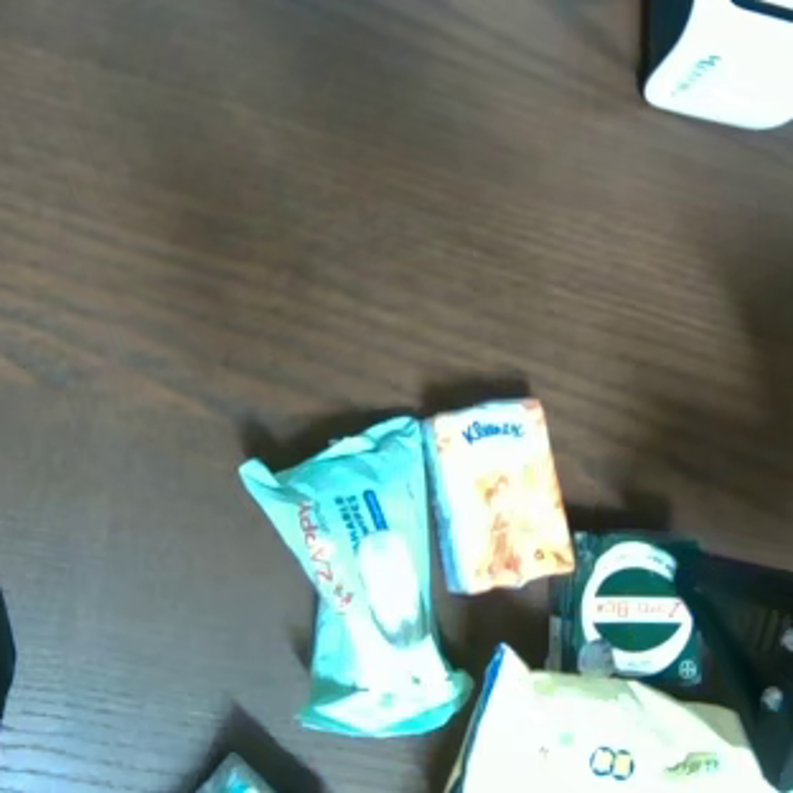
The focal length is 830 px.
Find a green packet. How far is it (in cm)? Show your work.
Pixel: (344, 504)
Edge pixels: (329, 448), (400, 734)
Apparent size = sqrt((400 - 329)^2 + (734 - 448)^2) = 295 px
Real size ≈ 10.9 cm
Depth = focal length * real size / apparent size = 830 * 10.9 / 295 = 30.7 cm
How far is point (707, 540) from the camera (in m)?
0.394
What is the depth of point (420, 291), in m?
0.379
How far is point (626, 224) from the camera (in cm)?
41.5
